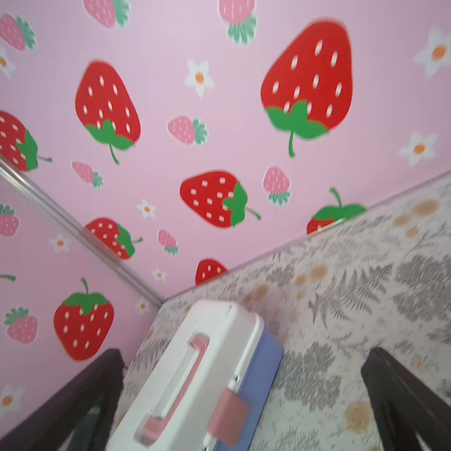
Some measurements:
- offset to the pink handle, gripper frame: 11 cm to the left; 28 cm down; 12 cm forward
